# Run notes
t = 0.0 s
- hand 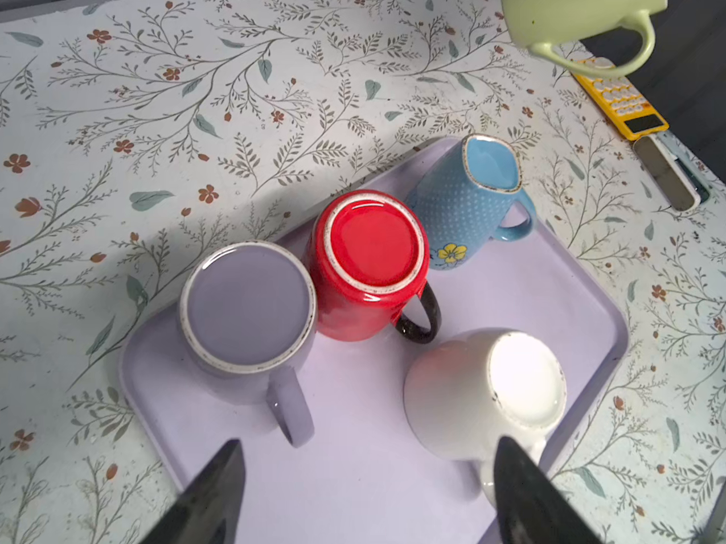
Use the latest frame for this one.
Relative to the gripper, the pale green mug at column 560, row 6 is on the right.
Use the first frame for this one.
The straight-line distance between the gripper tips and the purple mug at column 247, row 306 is 14.2 cm.
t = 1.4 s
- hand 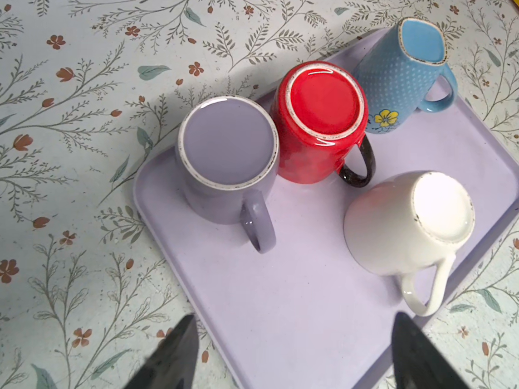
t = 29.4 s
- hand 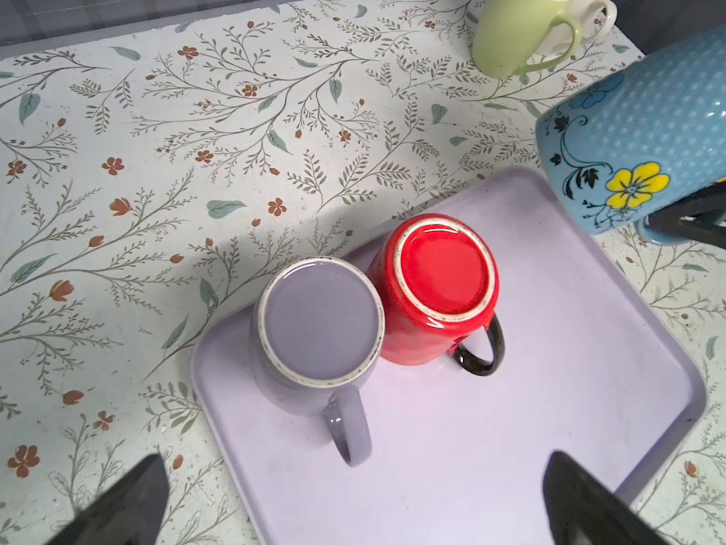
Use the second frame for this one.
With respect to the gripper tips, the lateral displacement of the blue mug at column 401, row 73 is 10.2 cm to the right.
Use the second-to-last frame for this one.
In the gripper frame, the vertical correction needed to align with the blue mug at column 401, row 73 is 2.5 cm up.
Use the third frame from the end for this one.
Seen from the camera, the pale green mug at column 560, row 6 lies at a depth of 28.3 cm.
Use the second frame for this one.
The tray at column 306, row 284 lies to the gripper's right.
